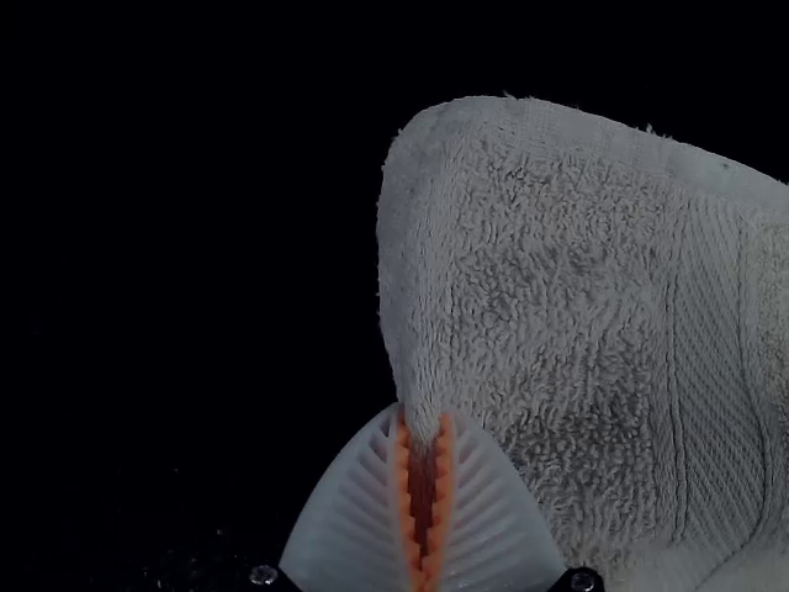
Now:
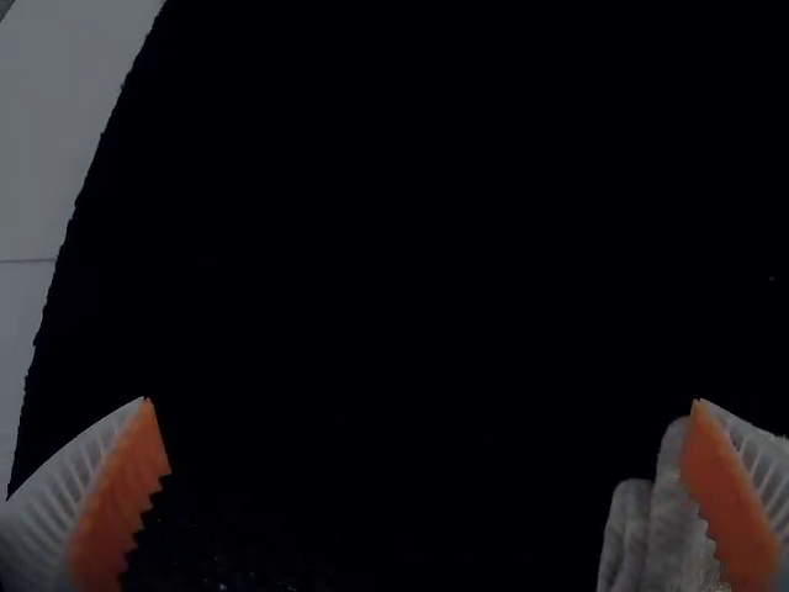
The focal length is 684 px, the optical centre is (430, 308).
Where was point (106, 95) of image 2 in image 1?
out of view
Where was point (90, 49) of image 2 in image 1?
out of view
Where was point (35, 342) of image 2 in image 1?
out of view
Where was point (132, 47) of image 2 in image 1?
out of view
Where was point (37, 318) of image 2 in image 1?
out of view
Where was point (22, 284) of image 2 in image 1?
out of view
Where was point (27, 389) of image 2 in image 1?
out of view
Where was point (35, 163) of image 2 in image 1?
out of view
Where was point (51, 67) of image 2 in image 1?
out of view
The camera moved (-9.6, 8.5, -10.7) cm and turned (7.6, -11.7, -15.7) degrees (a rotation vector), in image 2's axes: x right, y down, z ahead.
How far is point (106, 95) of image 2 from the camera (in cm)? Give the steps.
Match in image 1: out of view, so can't triangulate
Estimated depth ≈ 35.0 cm
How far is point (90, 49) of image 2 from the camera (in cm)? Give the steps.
Match in image 1: out of view, so can't triangulate
Estimated depth ≈ 37.4 cm
